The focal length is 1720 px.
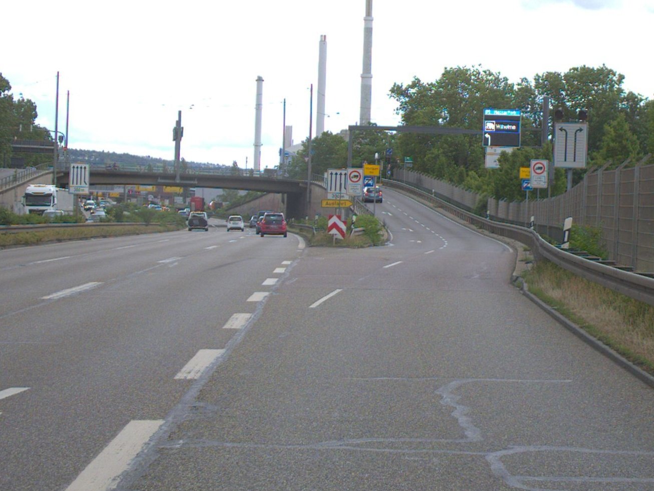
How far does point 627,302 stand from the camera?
22821mm

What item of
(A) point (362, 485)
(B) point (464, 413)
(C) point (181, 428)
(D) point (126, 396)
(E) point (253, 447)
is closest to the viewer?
(A) point (362, 485)

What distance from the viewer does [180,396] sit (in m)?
13.4

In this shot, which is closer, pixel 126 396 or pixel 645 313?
pixel 126 396

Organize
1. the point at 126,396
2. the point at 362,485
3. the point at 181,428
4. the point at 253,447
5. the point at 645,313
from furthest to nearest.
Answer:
the point at 645,313 > the point at 126,396 > the point at 181,428 > the point at 253,447 > the point at 362,485

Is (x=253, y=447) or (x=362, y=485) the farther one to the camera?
(x=253, y=447)

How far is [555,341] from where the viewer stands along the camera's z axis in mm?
19575

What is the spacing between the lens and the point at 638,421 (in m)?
12.1

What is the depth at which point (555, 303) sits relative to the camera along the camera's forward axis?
86.5 feet

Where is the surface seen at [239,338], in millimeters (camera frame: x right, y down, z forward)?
(-988, 1041, 19453)

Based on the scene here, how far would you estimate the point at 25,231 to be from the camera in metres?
65.3

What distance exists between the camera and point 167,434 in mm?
11172

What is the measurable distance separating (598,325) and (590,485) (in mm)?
11413

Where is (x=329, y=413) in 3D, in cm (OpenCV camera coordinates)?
(2, 120, 1238)

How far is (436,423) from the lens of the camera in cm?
1183

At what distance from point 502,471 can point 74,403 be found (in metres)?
4.45

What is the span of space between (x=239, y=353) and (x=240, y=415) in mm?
5164

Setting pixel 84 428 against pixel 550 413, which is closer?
pixel 84 428

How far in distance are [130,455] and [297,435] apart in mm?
1391

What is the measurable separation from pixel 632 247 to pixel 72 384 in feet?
54.6

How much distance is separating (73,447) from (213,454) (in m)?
0.88

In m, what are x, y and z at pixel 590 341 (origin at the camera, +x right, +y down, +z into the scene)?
(2.98, 1.08, 19.38)

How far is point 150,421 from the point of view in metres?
11.7
